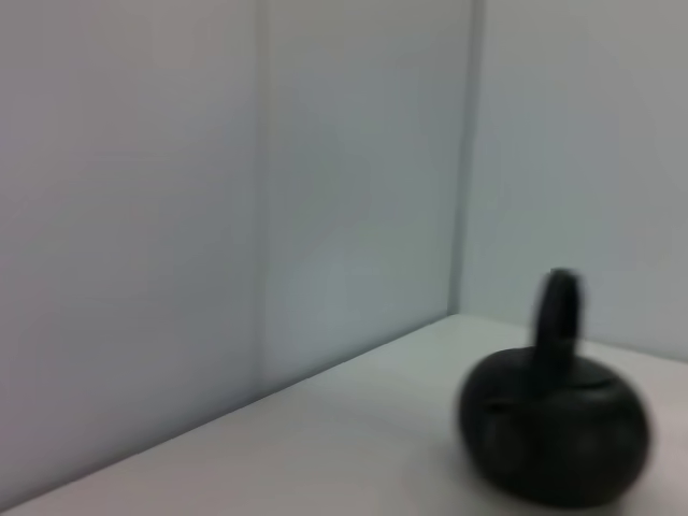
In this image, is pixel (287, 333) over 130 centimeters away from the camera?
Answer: no
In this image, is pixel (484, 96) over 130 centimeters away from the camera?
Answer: no
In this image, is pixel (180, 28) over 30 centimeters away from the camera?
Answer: yes
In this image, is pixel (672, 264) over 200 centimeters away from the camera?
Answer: no
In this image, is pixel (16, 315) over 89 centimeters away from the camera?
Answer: no
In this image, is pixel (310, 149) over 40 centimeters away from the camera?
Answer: yes
